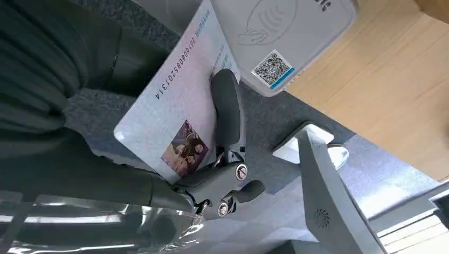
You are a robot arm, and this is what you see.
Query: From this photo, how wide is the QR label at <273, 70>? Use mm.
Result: 22 mm
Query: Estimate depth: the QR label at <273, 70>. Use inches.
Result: 6.4 in
